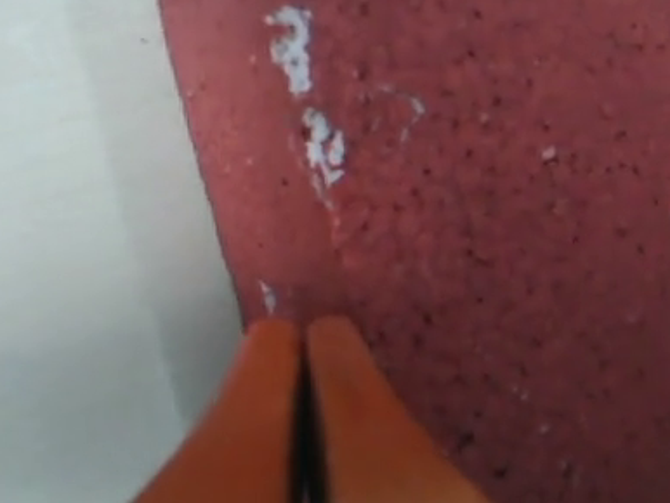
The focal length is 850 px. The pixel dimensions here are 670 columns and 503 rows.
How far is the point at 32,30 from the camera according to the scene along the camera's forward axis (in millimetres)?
145

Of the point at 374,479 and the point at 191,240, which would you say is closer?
the point at 374,479

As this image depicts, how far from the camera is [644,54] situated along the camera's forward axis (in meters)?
0.144

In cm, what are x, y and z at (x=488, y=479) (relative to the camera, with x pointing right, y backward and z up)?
(2.3, -13.5, -3.4)

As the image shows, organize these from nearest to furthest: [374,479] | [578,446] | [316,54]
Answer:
[374,479] < [316,54] < [578,446]

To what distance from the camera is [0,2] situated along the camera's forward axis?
0.142 meters

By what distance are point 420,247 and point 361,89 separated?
25 millimetres

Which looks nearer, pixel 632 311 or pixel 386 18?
pixel 386 18

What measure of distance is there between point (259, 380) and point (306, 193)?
34 mm

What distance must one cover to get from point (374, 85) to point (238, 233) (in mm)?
41

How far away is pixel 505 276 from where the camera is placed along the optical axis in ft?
0.439

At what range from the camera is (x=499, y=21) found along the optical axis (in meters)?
0.131

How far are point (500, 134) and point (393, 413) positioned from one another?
0.057m

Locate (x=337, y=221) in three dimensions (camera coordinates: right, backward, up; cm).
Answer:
(0.0, -12.0, 0.4)

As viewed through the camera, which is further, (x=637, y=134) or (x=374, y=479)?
(x=637, y=134)

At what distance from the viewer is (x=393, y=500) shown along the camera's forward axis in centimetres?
7.6

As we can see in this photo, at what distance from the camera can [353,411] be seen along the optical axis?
9.2cm

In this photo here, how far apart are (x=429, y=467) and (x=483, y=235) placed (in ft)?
0.184

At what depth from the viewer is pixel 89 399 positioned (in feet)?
0.509

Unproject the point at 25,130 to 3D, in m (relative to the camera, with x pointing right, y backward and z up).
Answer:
(-0.054, -0.146, 0.021)

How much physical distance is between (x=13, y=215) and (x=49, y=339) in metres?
0.023

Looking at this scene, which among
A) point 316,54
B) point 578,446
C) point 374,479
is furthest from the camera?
point 578,446

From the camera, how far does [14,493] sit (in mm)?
151
